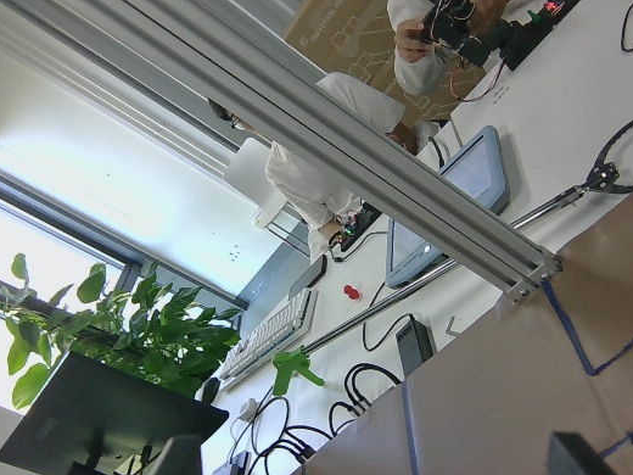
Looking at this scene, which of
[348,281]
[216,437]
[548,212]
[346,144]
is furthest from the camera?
[216,437]

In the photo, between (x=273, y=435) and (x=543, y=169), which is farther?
(x=273, y=435)

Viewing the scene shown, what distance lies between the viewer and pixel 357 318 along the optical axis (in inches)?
38.36

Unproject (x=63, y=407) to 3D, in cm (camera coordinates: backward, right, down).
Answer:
(-106.0, -46.9, 31.6)

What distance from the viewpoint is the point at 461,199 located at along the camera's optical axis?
0.575m

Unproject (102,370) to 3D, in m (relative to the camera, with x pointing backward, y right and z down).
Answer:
(-1.000, -0.375, 0.234)

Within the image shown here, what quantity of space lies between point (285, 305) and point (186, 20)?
1.056 m

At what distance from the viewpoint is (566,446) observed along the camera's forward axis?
0.133 meters

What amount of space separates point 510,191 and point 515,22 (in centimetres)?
41.9

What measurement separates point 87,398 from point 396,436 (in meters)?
0.615

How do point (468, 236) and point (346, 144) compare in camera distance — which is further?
point (468, 236)

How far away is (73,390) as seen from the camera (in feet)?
3.383

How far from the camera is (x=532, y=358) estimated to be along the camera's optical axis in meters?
0.590

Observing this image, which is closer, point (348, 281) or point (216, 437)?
point (348, 281)

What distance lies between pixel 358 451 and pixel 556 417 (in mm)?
324

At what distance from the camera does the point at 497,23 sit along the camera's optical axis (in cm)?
111.6

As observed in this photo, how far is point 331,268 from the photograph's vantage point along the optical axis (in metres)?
1.375

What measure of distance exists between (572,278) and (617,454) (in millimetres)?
197

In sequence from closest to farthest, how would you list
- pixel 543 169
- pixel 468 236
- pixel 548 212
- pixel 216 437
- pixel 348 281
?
1. pixel 468 236
2. pixel 548 212
3. pixel 543 169
4. pixel 348 281
5. pixel 216 437

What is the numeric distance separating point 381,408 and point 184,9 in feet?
1.842

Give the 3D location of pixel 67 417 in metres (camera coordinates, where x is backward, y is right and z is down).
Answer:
(-1.076, -0.470, 0.339)

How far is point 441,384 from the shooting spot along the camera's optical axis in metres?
0.695

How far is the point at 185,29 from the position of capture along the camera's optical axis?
48.5cm
